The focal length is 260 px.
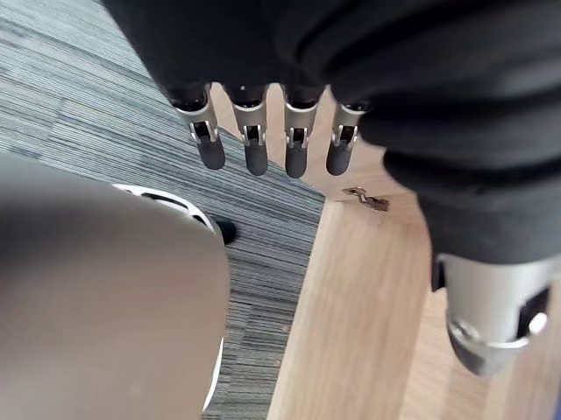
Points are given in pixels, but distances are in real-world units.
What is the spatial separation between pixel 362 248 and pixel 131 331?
619mm

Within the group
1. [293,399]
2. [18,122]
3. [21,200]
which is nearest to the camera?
[21,200]

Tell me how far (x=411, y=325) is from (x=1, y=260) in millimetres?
817

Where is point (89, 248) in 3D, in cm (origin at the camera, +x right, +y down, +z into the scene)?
(-6.6, 1.0, 8.9)

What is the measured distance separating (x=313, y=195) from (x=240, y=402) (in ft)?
1.725

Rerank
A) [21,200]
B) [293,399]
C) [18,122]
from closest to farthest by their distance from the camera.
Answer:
1. [21,200]
2. [18,122]
3. [293,399]

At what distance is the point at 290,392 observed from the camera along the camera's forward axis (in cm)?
61.3

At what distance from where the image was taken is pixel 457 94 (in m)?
0.039

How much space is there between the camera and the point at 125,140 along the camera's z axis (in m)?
0.532

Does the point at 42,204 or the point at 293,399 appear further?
the point at 293,399

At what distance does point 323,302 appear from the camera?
62.7 centimetres

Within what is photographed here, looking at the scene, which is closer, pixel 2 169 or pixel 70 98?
pixel 2 169

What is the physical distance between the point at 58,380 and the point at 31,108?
2.019 feet

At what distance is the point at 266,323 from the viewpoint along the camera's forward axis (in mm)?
643

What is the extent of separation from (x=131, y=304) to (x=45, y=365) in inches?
1.00

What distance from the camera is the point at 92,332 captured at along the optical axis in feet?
0.269

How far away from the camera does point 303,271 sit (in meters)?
0.679

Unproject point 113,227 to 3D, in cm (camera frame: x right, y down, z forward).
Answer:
(-6.3, 0.3, 9.6)

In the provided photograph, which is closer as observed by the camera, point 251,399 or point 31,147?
point 31,147

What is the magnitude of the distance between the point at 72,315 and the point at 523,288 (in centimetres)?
11.3

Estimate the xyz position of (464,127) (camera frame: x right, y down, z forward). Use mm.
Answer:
(26, -13, 39)

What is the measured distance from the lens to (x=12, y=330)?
7.2 cm

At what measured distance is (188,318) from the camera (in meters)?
0.104
